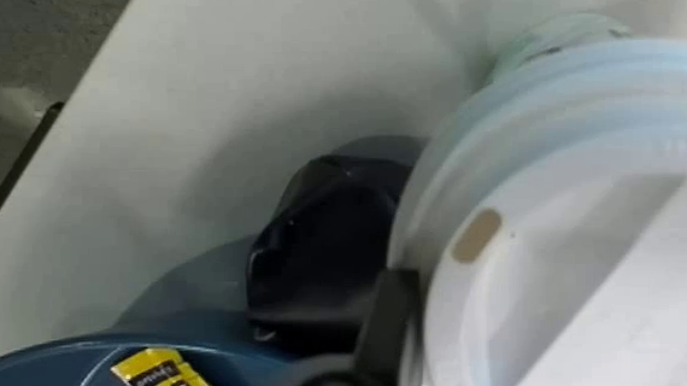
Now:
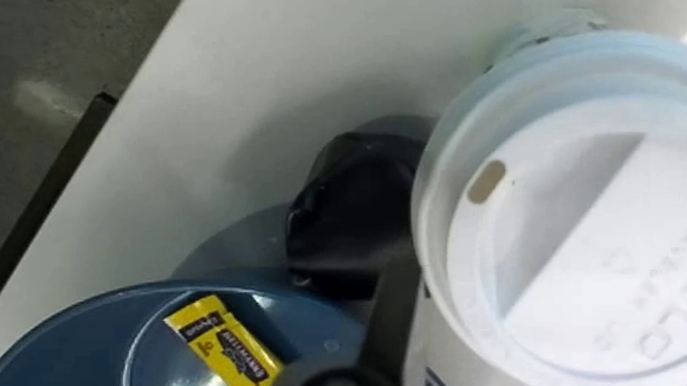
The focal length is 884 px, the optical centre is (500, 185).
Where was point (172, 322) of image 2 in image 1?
[121, 371]
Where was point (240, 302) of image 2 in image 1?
[196, 353]
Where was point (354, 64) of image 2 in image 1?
[335, 75]
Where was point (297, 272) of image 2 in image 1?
[259, 324]
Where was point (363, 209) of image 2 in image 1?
[340, 249]
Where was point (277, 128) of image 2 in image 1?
[244, 149]
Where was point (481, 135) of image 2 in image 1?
[485, 173]
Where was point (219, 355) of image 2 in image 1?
out of view
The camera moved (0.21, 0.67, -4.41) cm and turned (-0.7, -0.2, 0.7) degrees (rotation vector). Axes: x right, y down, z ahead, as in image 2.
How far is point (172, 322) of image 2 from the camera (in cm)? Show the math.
Same point in image 1: (121, 371)
Lens distortion: small
Without the rotation = (121, 371) rotated by (0.7, 0.2, -0.7) degrees = (128, 364)
Shift in x = 128 - 172 = -44 px
Pixels from centre = 128 - 500 = -372 px
Depth = (focal length × move right - pixels from centre × move ahead) / shift = (884 × 0.21 - (-372) × (-4.41)) / (-44) = (185.64 - 1640.52) / (-44) = -1454.88 / (-44) = 33.1 cm
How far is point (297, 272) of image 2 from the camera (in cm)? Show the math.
Same point in image 1: (259, 324)
Lens distortion: small
Without the rotation = (259, 324) rotated by (0.7, 0.2, -0.7) degrees = (264, 316)
Shift in y = 316 - 272 = 44 px
Pixels from centre = 316 - 185 = 131 px
Depth = (focal length × move down - pixels from centre × move ahead) / shift = (884 × 0.67 - 131 × (-4.41)) / 44 = (592.28 - (-577.71)) / 44 = 1169.99 / 44 = 26.6 cm
